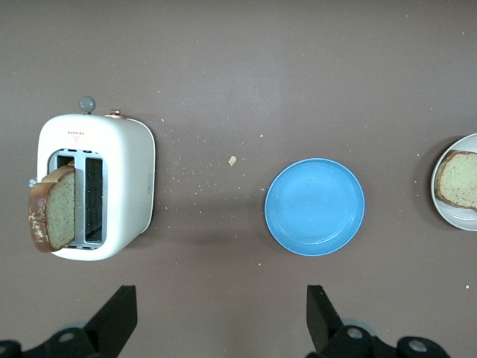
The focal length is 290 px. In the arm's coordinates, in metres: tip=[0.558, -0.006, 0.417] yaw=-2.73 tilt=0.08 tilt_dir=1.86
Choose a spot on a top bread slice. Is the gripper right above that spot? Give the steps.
Top bread slice: at (52, 195)
Going straight down, the gripper lands at: (238, 176)
Offset right in the picture ~ -0.234 m
Offset up in the picture ~ 0.014 m, ignoring height (the point only appears below the landing spot because of the viewpoint)
Picture right, in the arm's axes = (cos(yaw), sin(yaw)) = (cos(-2.73), sin(-2.73)) = (-0.916, -0.400)
Picture up, in the arm's axes = (-sin(yaw), cos(yaw)) = (0.400, -0.916)
Move = offset right * picture right + offset up * picture up = -0.234 * (-0.916, -0.400) + 0.014 * (0.400, -0.916) = (0.220, 0.081) m
Target = tip + move = (0.558, -0.006) + (0.220, 0.081) = (0.778, 0.075) m
Distance to move = sqrt(0.220**2 + 0.081**2) = 0.234 m
Lined up (within 0.02 m)? 0.234 >= 0.02, so no
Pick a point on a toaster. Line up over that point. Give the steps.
Toaster: at (112, 147)
Going straight down, the gripper lands at: (238, 176)
Offset right in the picture ~ -0.177 m
Offset up in the picture ~ 0.071 m
Picture right, in the arm's axes = (cos(yaw), sin(yaw)) = (cos(-2.73), sin(-2.73)) = (-0.916, -0.400)
Picture up, in the arm's axes = (-sin(yaw), cos(yaw)) = (0.400, -0.916)
Move = offset right * picture right + offset up * picture up = -0.177 * (-0.916, -0.400) + 0.071 * (0.400, -0.916) = (0.191, 0.006) m
Target = tip + move = (0.558, -0.006) + (0.191, 0.006) = (0.749, 0.000) m
Distance to move = sqrt(0.191**2 + 0.006**2) = 0.191 m
Already lined up (within 0.02 m)? 0.191 >= 0.02, so no
